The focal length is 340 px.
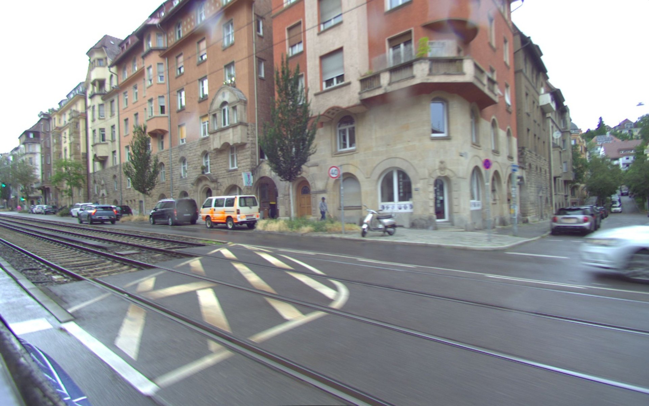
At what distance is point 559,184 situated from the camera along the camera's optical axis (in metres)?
48.2

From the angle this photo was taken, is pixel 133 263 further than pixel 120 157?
No

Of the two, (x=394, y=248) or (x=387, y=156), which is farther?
(x=387, y=156)

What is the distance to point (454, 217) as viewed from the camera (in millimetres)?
16463

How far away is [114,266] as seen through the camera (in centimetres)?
909

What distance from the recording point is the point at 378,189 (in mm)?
18496

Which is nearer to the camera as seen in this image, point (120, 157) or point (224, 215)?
point (224, 215)

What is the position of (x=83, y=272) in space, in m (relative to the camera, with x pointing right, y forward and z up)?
(-5.78, 8.26, -1.67)

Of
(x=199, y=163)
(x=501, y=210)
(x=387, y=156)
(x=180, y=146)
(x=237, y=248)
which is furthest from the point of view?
(x=180, y=146)

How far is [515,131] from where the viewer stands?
88.1ft

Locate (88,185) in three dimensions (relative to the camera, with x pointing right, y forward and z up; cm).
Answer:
(-3726, 5432, 257)

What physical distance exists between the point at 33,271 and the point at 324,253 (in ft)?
23.6

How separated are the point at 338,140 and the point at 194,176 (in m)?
16.5

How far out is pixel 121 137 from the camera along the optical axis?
140 feet

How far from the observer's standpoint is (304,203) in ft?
74.5

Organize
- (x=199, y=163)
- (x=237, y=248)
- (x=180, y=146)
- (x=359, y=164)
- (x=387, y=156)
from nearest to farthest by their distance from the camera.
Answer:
(x=237, y=248), (x=387, y=156), (x=359, y=164), (x=199, y=163), (x=180, y=146)

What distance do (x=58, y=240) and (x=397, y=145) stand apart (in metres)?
16.1

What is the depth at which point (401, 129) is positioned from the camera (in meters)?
17.2

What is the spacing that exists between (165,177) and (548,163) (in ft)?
141

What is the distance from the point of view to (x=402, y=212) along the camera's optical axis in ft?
57.7

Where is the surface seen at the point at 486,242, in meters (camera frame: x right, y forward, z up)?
(5.42, 10.91, -1.28)

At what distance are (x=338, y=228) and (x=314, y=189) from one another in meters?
6.00

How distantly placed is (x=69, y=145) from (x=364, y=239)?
6108 centimetres
